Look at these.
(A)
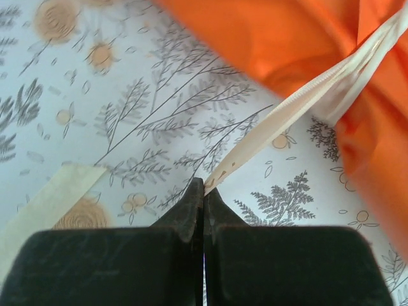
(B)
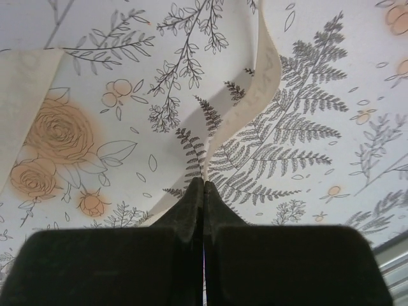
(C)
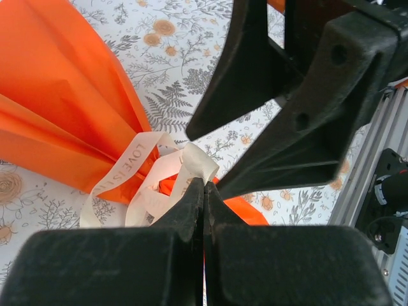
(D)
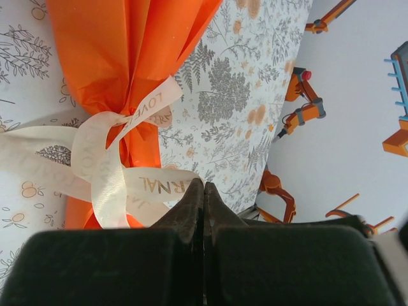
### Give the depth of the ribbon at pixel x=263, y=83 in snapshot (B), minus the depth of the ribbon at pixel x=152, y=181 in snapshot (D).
-50mm

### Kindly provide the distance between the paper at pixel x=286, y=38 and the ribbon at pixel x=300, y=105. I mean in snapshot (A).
51mm

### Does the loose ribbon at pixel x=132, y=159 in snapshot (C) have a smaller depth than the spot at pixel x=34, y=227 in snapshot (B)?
no

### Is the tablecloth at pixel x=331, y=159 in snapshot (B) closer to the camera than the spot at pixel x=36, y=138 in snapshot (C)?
yes

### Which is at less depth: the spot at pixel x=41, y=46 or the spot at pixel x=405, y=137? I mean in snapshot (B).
the spot at pixel x=41, y=46

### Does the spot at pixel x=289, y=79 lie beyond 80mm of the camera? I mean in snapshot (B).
yes

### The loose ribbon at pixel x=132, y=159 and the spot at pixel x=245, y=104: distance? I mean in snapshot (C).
145mm

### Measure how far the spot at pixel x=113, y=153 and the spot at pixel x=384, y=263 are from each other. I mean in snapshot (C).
430mm

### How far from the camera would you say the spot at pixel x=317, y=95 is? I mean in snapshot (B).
144mm

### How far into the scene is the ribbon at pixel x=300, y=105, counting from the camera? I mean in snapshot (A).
128mm

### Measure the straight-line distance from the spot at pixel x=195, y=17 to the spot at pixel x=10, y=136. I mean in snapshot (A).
152mm

